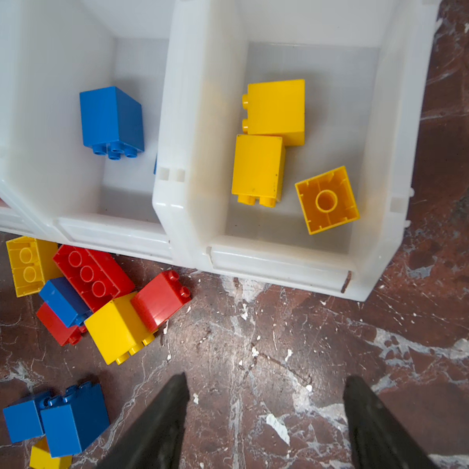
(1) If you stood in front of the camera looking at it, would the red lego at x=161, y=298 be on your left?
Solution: no
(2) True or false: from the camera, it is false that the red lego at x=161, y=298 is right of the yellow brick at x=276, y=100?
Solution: true
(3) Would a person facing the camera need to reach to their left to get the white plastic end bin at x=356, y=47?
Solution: yes
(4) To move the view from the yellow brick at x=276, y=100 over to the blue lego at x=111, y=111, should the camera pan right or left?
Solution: left
